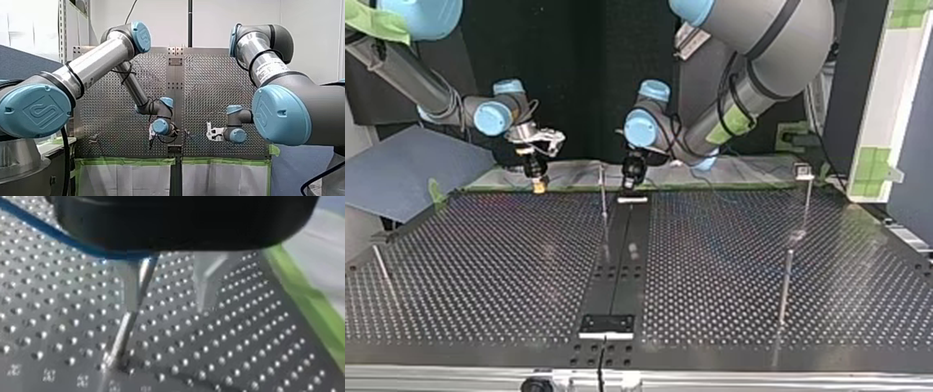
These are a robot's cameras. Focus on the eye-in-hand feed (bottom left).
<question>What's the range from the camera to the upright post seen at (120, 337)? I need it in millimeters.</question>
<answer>~262 millimeters</answer>
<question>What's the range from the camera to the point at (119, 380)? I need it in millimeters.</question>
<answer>~259 millimeters</answer>
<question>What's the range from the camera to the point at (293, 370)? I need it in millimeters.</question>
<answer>~337 millimeters</answer>
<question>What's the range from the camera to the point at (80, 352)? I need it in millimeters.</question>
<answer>~268 millimeters</answer>
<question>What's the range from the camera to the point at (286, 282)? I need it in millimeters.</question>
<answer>~486 millimeters</answer>
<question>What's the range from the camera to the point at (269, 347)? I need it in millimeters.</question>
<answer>~356 millimeters</answer>
